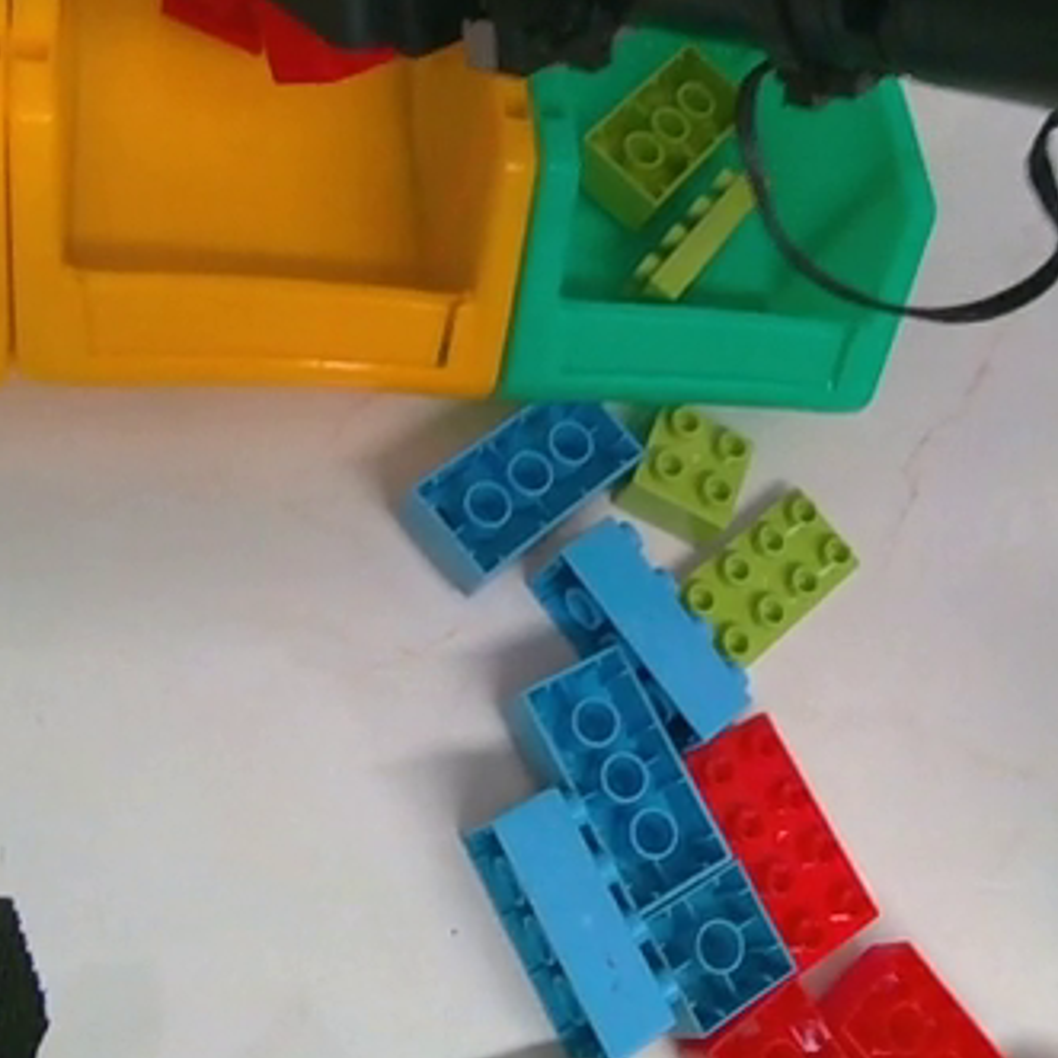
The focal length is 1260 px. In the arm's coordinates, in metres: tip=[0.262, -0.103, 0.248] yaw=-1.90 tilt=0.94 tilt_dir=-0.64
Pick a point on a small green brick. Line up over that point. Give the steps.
Small green brick: pixel (791, 557)
Where the gripper would land: (262, 1035)
Error right in the picture ≈ 0.141 m
Error up in the picture ≈ 0.135 m
Picture right, in the arm's axes = (cos(yaw), sin(yaw)) = (cos(-1.90), sin(-1.90)) = (-0.323, -0.946)
Picture up, in the arm's axes = (-sin(yaw), cos(yaw)) = (0.946, -0.323)
Move = error right · picture right + error up · picture up = 0.141 · (-0.323, -0.946) + 0.135 · (0.946, -0.323) = (0.082, -0.177) m
New position = tip + move = (0.262, -0.103) + (0.082, -0.177) = (0.344, -0.280) m
Length of the move = √(0.082² + (-0.177)²) = 0.195 m
Lined up before the move (within 0.02 m)? 0.195 ≥ 0.02, so no
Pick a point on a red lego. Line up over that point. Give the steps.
Red lego: pixel (890, 1008)
Where the gripper would land: (262, 1035)
Error right in the picture ≈ 0.157 m
Error up in the picture ≈ 0.006 m
Picture right, in the arm's axes = (cos(yaw), sin(yaw)) = (cos(-1.90), sin(-1.90)) = (-0.323, -0.946)
Picture up, in the arm's axes = (-sin(yaw), cos(yaw)) = (0.946, -0.323)
Move = error right · picture right + error up · picture up = 0.157 · (-0.323, -0.946) + 0.006 · (0.946, -0.323) = (-0.045, -0.150) m
New position = tip + move = (0.262, -0.103) + (-0.045, -0.150) = (0.217, -0.253) m
Length of the move = √((-0.045)² + (-0.150)²) = 0.157 m
Lined up before the move (within 0.02 m)? 0.157 ≥ 0.02, so no
